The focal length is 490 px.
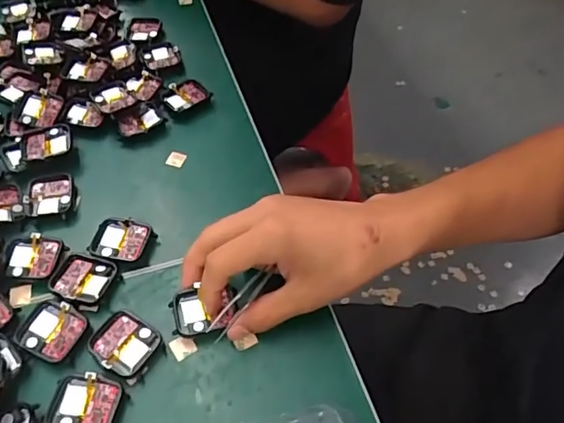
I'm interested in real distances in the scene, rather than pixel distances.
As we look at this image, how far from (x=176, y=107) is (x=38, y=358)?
10.07 inches

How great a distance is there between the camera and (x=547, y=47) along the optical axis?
1701 millimetres

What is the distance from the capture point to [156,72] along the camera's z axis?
0.496 metres

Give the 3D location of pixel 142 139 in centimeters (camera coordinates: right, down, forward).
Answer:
(-12.9, -6.6, 45.3)

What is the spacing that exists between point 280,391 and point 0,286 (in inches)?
8.48

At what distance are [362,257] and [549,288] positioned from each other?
0.732 feet

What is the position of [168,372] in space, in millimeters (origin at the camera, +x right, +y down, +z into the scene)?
(-76, 108, 331)

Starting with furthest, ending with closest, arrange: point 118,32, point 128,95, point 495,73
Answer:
point 495,73, point 118,32, point 128,95

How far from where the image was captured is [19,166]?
421mm

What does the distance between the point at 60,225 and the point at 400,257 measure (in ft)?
0.877

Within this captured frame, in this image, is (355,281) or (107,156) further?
(107,156)

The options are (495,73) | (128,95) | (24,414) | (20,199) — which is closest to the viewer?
(24,414)

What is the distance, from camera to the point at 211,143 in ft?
1.513

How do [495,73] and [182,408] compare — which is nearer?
[182,408]

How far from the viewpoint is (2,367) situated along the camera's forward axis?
12.50 inches

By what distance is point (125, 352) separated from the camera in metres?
0.329

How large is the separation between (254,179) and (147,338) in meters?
0.168

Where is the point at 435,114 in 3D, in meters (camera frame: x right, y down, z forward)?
(0.491, -0.313, 1.597)

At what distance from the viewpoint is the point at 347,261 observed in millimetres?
319

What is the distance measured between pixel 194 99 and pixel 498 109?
4.308 ft

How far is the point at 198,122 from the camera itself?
0.475 meters

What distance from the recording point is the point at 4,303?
1.158 ft

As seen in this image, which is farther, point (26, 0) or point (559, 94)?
point (559, 94)
